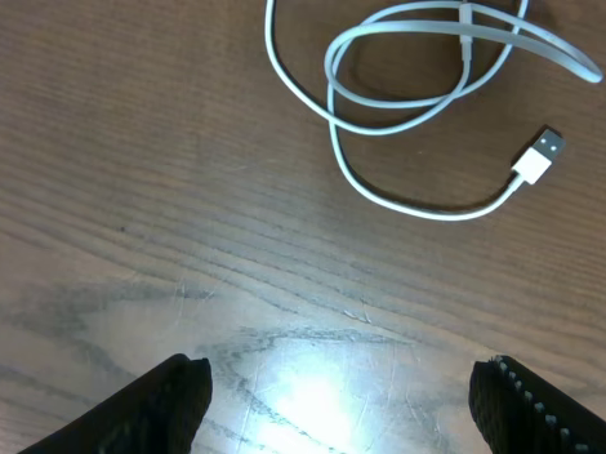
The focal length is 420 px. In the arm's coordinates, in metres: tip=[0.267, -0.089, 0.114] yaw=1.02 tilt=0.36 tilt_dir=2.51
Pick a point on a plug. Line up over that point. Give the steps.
Plug: at (533, 165)
Going straight down, the gripper lands at: (332, 274)
Offset right in the image ≈ 0.099 m
Offset up in the image ≈ 0.057 m
Image right, in the arm's axes = (cos(yaw), sin(yaw)) = (cos(1.02), sin(1.02)) = (0.523, 0.852)
Image up, in the arm's axes = (-sin(yaw), cos(yaw)) = (-0.852, 0.523)
Move = offset right * image right + offset up * image up = 0.099 * (0.523, 0.852) + 0.057 * (-0.852, 0.523) = (0.003, 0.114) m
Target = tip + move = (0.267, -0.089) + (0.003, 0.114) = (0.270, 0.025) m
Distance to move = sqrt(0.003^2 + 0.114^2) = 0.114 m
Lined up to begin with (within 0.02 m)? 0.114 >= 0.02, so no
